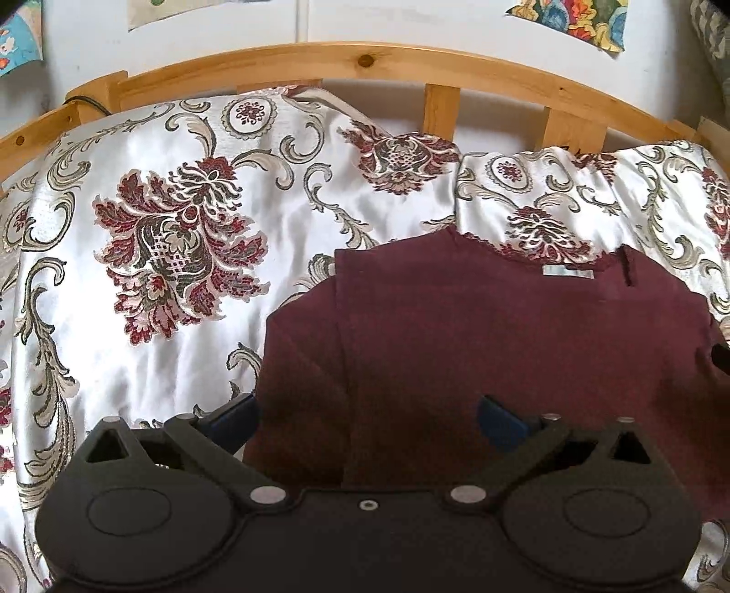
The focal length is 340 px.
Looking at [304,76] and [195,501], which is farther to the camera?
[304,76]

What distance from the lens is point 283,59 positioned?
0.35m

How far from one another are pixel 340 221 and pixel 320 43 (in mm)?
266

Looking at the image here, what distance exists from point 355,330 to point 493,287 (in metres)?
0.12

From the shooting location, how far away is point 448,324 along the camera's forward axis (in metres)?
0.24

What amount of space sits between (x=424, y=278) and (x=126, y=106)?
50.7 centimetres

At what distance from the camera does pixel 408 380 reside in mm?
210

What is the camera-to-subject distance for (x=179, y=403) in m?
0.20

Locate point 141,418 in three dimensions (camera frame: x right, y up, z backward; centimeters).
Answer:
(-15.1, -6.8, -18.3)

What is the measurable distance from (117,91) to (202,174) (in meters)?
0.30

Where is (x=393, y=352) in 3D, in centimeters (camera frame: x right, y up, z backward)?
(1.7, -2.4, -22.4)

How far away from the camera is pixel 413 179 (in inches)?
15.04

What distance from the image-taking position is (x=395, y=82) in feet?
1.27

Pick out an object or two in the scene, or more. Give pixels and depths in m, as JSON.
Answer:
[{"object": "small maroon shirt", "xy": [479, 329], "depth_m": 0.240}, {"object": "patterned satin bedspread", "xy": [150, 347], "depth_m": 0.207}, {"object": "wooden slatted headboard", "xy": [365, 64], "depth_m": 0.357}]

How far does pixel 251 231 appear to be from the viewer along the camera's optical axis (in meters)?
0.29

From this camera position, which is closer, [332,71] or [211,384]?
[211,384]

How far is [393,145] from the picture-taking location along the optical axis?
1.305ft

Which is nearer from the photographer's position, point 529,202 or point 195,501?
point 195,501
